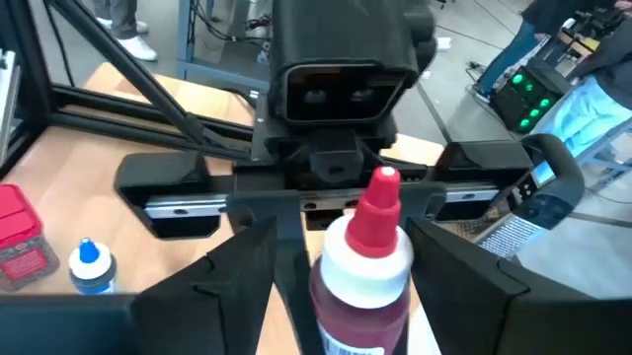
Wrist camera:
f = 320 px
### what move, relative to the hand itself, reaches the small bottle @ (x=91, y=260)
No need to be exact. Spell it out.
Left by twenty centimetres, down by ten centimetres, forward by thirteen centimetres

